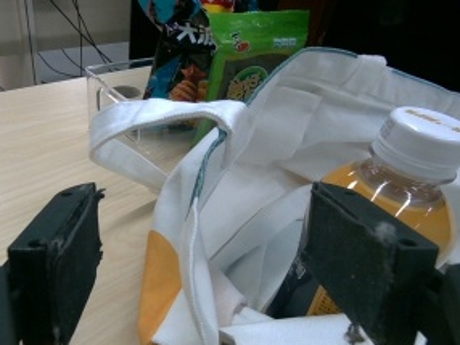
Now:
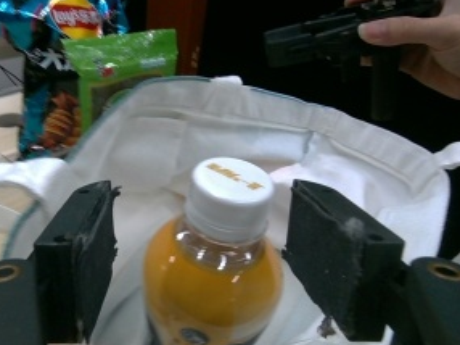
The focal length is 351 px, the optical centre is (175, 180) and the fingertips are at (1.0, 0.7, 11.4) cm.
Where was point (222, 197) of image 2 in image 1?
[428, 134]
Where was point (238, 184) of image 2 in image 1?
[441, 127]
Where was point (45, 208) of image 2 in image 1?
[230, 142]
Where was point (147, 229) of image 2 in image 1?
[261, 199]
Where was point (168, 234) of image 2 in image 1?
[342, 171]
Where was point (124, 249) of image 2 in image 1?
[240, 213]
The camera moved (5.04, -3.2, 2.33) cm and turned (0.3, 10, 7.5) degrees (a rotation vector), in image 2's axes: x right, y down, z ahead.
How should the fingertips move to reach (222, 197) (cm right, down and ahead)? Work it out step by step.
Match in image 1: (428, 134)
Lens distortion: small
Without the rotation = (428, 134) rotated by (-0.3, -10, -7.5) degrees = (338, 115)
Parallax in x = 338 - 222 = 116 px
Pixels from centre = 338 - 175 = 163 px
Depth = (focal length * move right - pixels from centre * move ahead) / parallax = (351 * 5.04 - 163 * 2.33) / 116 = (1769.04 - 379.79) / 116 = 1389.25 / 116 = 12.0 cm
Right of the camera = (x - centre x) * depth / focal length = (222 - 175) * 12.0 / 351 = 1.6 cm
Down from the camera = (y - centre y) * depth / focal length = (197 - 180) * 12.0 / 351 = 0.6 cm
Offset = (right, down, depth) - fingertips = (1.6, 0.6, 12.0) - (1.0, 0.7, 11.4) = (0.6, -0.1, 0.6) cm
Between the fingers? maybe
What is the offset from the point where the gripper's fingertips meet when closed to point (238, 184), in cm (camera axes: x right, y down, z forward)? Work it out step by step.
Match in image 1: (441, 127)
Lens distortion: small
Without the rotation = (441, 127) rotated by (-0.3, -10, -7.5) degrees = (347, 107)
Parallax in x = 347 - 238 = 109 px
Pixels from centre = 347 - 175 = 172 px
Depth = (focal length * move right - pixels from centre * move ahead) / parallax = (351 * 5.04 - 172 * 2.33) / 109 = (1769.04 - 400.76) / 109 = 1368.28 / 109 = 12.6 cm
Right of the camera = (x - centre x) * depth / focal length = (238 - 175) * 12.6 / 351 = 2.3 cm
Down from the camera = (y - centre y) * depth / focal length = (184 - 180) * 12.6 / 351 = 0.1 cm
Offset = (right, down, depth) - fingertips = (2.3, 0.1, 12.6) - (1.0, 0.7, 11.4) = (1.3, -0.6, 1.2) cm
Between the fingers? maybe
